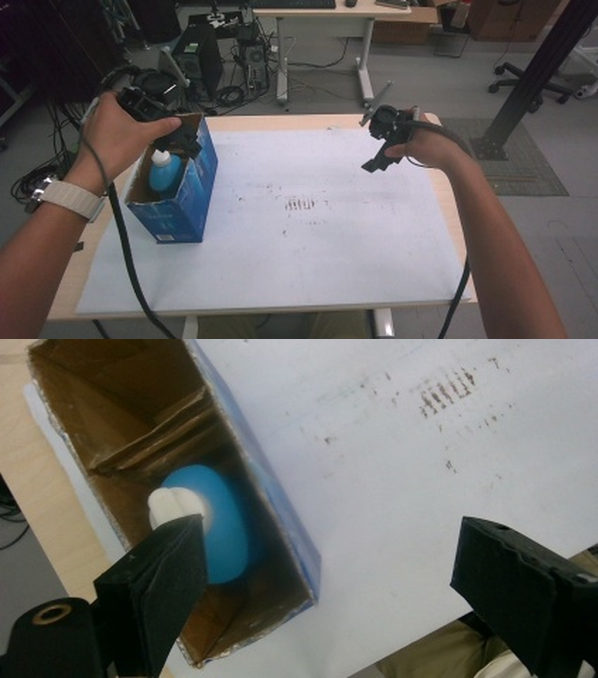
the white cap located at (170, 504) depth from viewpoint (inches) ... 6.5
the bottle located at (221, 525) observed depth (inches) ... 7.6
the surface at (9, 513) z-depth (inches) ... 43.3
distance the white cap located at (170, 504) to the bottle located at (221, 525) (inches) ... 1.5
